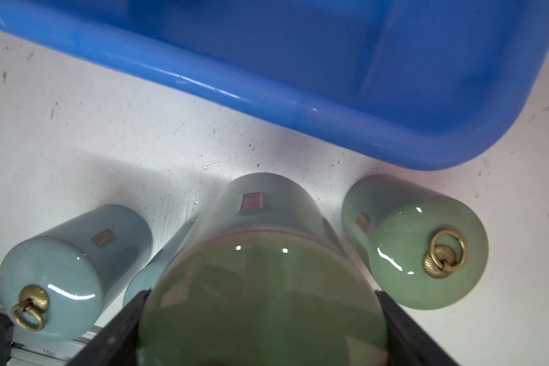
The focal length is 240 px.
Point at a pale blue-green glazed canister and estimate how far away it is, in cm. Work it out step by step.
Position in the image: (65, 272)
Edge pixels: (57, 226), (99, 315)
Size in the image = √((99 - 57)² + (315 - 226)²) = 98 px
True size ≈ 7.4 cm
Depth = focal length × true size / size in the image = 240 × 7.4 / 98 = 18.1 cm
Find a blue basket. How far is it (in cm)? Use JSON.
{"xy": [381, 50], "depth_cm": 22.8}
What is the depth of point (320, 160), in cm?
24.8
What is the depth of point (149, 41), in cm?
12.1
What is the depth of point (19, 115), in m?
0.248
